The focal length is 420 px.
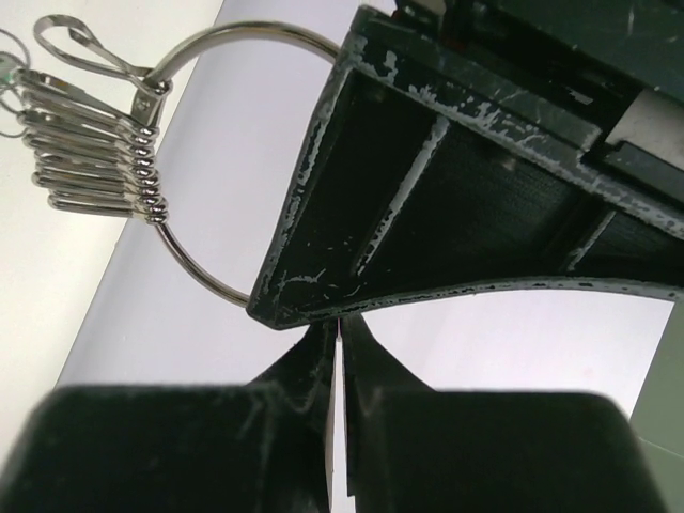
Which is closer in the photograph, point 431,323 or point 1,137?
point 1,137

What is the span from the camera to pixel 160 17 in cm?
56.1

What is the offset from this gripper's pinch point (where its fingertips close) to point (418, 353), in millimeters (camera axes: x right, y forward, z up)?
(130, 564, -143)

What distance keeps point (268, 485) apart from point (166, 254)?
742mm

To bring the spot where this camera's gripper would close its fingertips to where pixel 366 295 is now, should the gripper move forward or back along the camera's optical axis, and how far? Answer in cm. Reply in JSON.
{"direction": "back", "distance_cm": 3.9}

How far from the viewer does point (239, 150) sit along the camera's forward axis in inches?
28.29

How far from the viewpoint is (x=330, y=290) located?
114 mm

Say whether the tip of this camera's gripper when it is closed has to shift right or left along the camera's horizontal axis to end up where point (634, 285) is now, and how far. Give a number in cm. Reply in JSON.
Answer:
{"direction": "right", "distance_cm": 6.1}

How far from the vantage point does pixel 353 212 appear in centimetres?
9.9

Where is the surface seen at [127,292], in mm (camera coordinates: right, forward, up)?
(-370, 708, -56)

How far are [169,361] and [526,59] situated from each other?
2.452 ft

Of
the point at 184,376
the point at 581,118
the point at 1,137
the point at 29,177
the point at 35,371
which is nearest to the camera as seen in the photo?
the point at 581,118

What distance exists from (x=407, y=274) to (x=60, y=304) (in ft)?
2.162

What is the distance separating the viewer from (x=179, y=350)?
71.0 centimetres

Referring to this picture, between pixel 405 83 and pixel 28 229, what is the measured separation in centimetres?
55.8

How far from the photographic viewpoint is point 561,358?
72.3 cm

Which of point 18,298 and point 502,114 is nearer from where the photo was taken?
point 502,114

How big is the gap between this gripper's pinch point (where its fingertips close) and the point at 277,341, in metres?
0.591

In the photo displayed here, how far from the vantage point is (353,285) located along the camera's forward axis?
11.0 centimetres

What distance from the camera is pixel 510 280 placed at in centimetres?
9.3

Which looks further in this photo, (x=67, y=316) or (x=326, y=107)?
(x=67, y=316)

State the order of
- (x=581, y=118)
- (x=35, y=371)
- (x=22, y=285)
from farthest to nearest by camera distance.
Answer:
(x=35, y=371) → (x=22, y=285) → (x=581, y=118)

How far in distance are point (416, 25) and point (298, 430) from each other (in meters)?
0.068

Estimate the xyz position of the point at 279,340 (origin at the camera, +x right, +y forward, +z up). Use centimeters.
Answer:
(-11.0, 71.7, -13.9)

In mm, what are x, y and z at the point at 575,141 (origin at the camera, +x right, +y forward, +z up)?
(40, 72, 20)

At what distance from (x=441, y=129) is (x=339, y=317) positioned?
62mm

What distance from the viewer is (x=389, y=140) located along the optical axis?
0.287 feet
